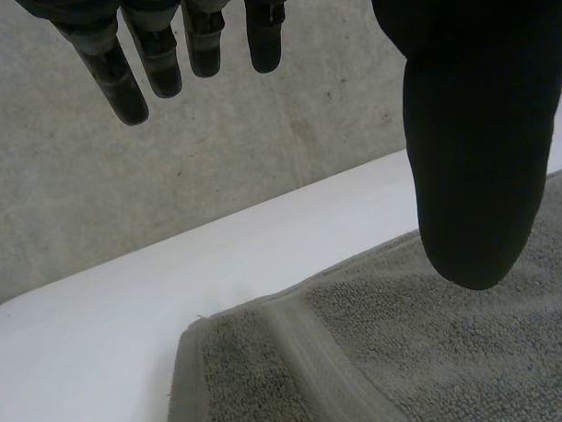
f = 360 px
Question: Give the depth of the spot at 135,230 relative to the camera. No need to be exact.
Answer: 24 in.

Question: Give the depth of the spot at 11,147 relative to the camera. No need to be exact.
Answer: 21 in.

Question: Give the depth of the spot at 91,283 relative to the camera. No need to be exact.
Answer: 21 in.

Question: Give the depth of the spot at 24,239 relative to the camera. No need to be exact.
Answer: 22 in.

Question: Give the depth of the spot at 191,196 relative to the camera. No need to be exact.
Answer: 25 in.

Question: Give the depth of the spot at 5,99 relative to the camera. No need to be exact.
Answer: 20 in.

